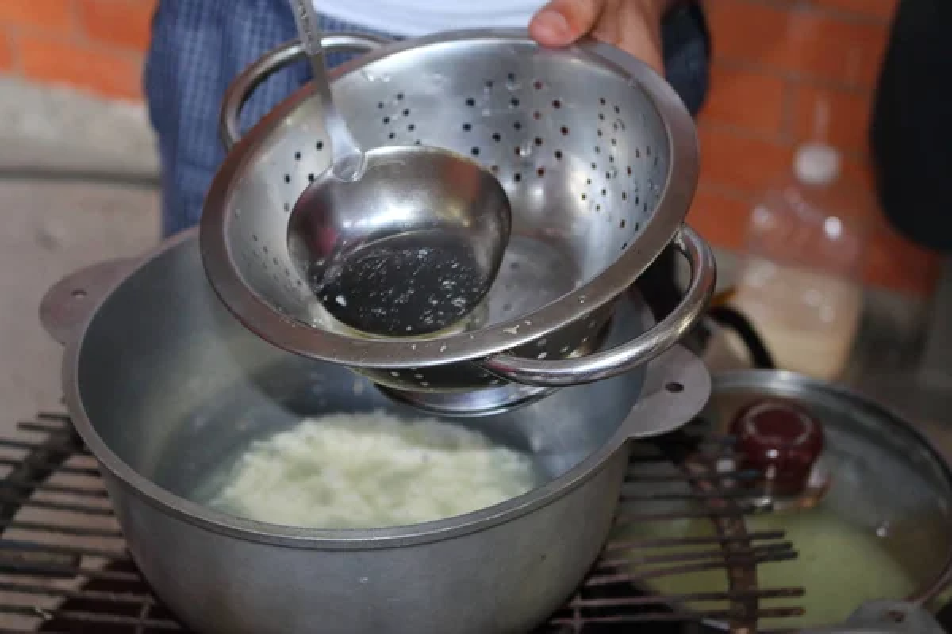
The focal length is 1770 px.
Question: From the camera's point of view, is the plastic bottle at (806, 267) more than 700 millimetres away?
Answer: yes

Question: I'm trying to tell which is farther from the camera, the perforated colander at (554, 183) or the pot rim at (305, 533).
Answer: The perforated colander is the more distant one.

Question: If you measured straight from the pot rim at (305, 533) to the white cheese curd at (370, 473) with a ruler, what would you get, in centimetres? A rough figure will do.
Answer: It's about 18 centimetres.

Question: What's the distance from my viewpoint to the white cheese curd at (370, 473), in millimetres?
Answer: Roughly 951 millimetres.

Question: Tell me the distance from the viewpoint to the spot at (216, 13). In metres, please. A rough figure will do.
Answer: Roughly 1.11 metres from the viewpoint.

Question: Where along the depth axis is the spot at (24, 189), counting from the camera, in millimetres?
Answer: I'd estimate 1928 millimetres.

